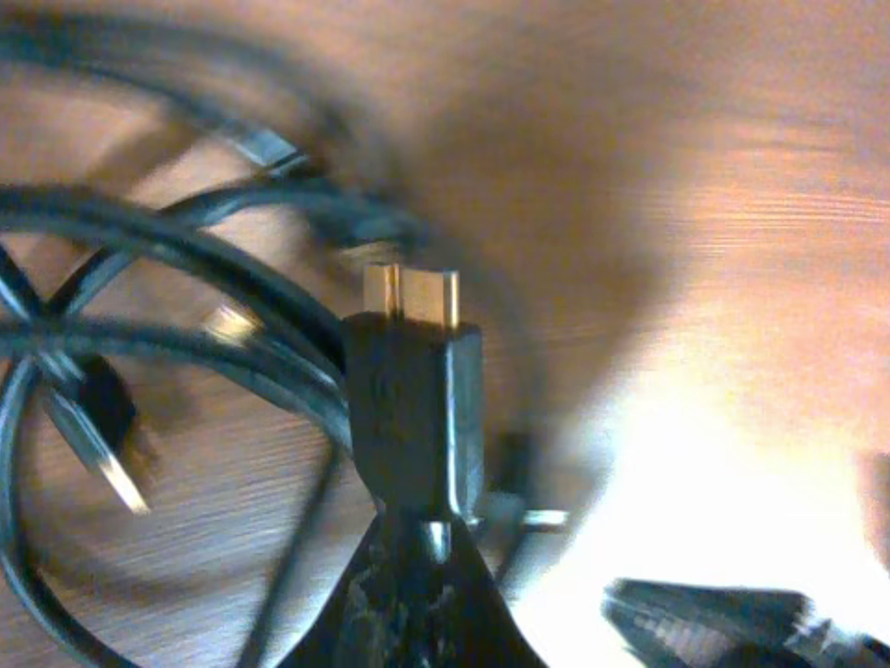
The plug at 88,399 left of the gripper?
Yes
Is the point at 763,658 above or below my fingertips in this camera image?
Below.
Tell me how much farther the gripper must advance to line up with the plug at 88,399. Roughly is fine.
3 centimetres.
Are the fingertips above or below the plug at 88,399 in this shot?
Below.
